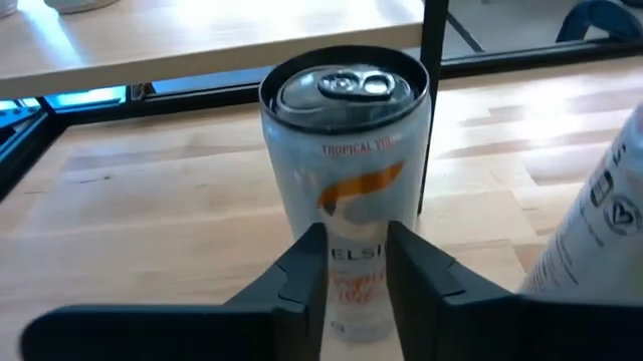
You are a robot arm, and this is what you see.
> How far do the fingertips need to slide left or right to match up with the slim can near (345, 94)?
0.4 cm to the left
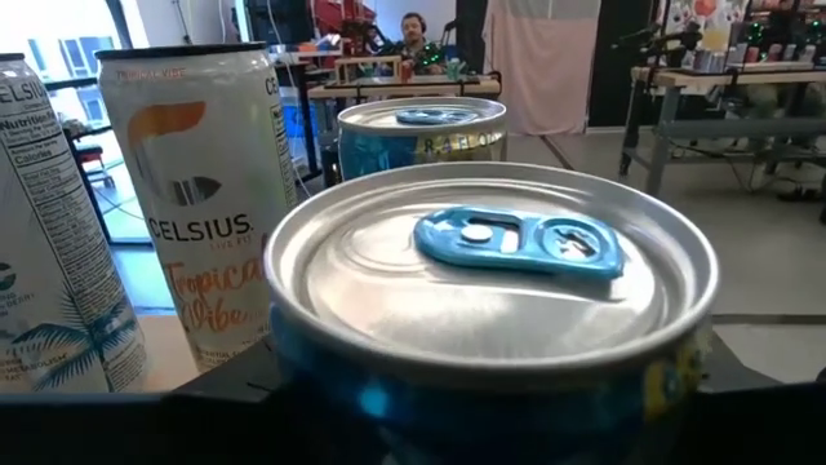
> How far do the fingertips need to slide left or right to match up with the Arctic Vibe can near (72, 350)?
15.6 cm to the left
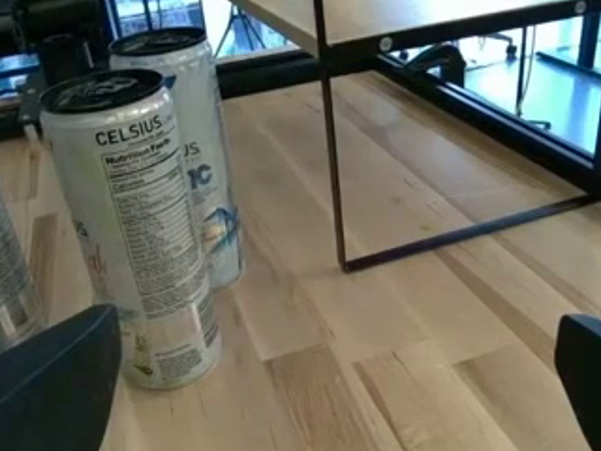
> How far do the fingertips need to slide left or right to match up with the slim can near (168, 51)?
7.8 cm to the left
